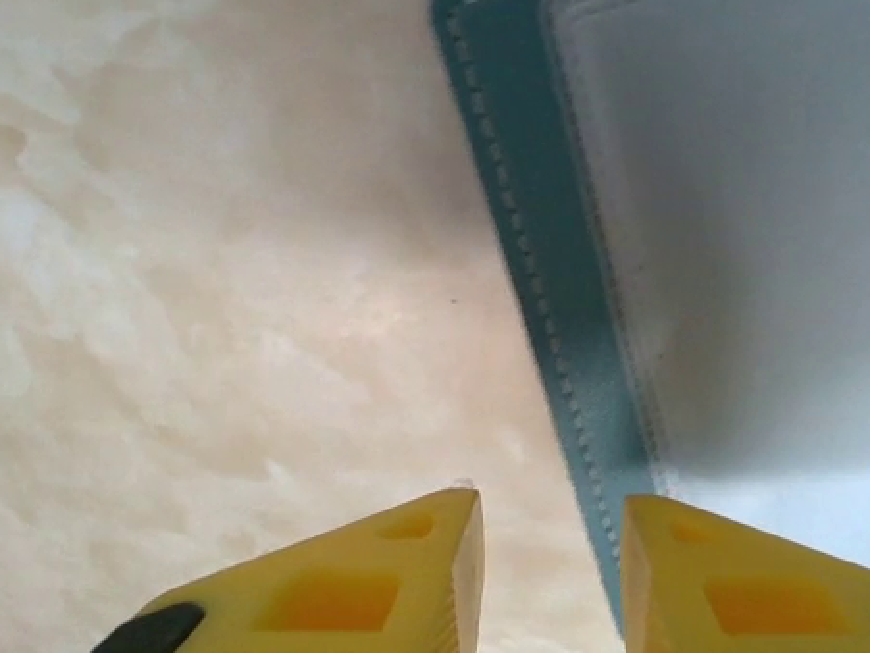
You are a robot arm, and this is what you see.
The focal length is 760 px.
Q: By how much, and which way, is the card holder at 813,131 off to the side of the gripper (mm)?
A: 32 millimeters to the right
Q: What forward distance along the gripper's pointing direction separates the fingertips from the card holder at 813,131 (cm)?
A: 2.0 centimeters
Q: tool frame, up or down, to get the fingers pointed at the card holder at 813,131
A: up
